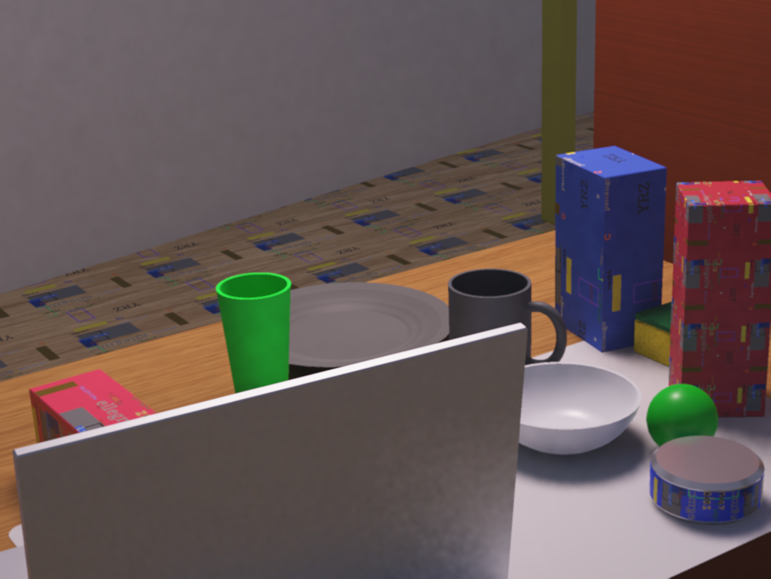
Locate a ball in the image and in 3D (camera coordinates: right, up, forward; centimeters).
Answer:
[681, 414], at (23.6, -10.0, 109.2)

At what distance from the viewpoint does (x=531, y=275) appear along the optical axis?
1.531 metres

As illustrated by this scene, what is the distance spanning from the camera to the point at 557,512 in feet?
3.430

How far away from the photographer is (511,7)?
5.246m

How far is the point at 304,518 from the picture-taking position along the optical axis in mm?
834

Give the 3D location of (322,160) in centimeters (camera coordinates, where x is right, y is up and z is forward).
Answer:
(-21.8, 44.8, 473.8)

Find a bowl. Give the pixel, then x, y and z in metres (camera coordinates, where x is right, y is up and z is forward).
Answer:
[574, 407], at (0.165, -0.103, 1.192)

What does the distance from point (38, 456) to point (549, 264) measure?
0.921 m

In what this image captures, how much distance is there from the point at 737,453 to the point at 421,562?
0.293 m

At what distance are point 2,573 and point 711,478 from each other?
520 millimetres

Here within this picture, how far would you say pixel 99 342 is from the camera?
3598mm

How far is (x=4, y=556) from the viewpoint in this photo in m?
0.994

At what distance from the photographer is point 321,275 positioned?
13.160 ft

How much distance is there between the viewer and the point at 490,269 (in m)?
1.273

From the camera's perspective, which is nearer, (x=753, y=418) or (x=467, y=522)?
(x=467, y=522)

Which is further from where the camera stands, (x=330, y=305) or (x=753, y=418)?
(x=330, y=305)

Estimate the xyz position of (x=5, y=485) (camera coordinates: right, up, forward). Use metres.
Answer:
(-0.311, -0.161, 1.119)

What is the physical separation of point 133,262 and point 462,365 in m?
3.437

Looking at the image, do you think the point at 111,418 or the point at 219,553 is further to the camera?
the point at 111,418
